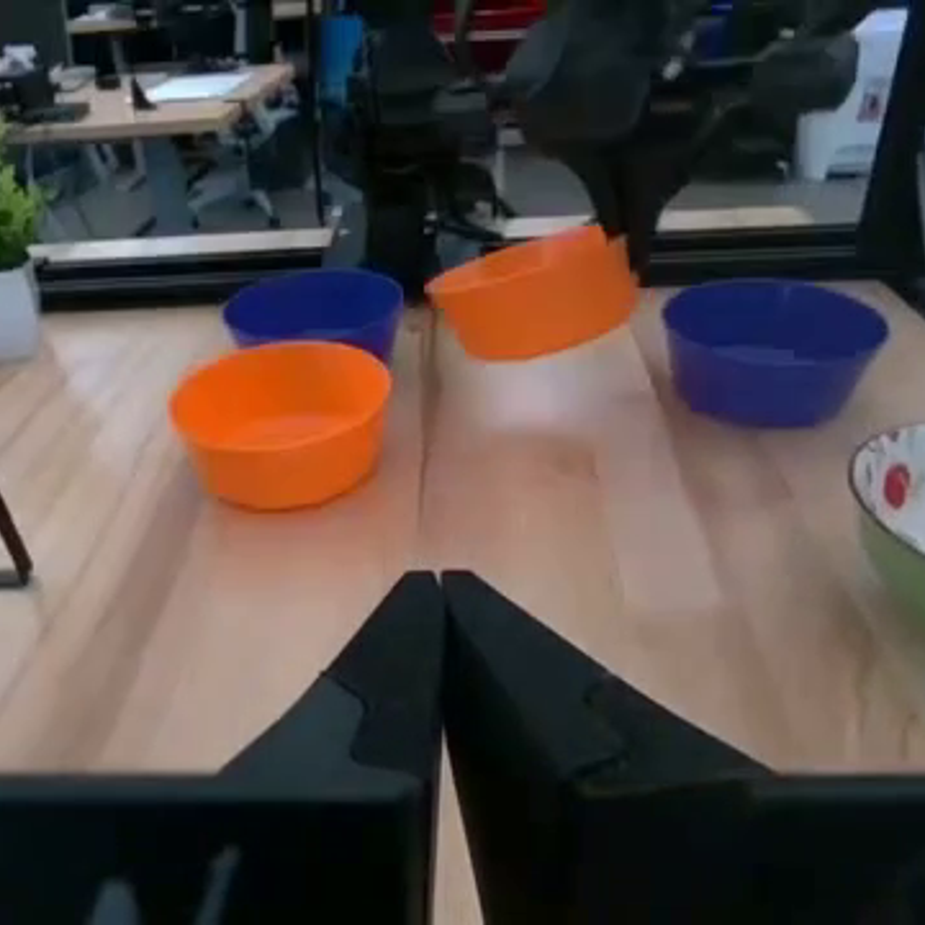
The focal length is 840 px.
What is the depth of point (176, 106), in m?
1.897
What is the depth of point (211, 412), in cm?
47.4
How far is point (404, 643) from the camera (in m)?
0.083
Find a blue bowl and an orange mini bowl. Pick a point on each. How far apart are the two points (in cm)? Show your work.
Blue bowl: at (731, 322), depth ≈ 51.6 cm
Orange mini bowl: at (278, 409), depth ≈ 49.8 cm
Gap in the image plane ≈ 28.5 cm
Depth gap = 51.6 - 49.8 = 1.8 cm
Total distance = sqrt(gap in the image plane^2 + depth gap^2) = sqrt(28.5^2 + 1.8^2) = 28.6 cm
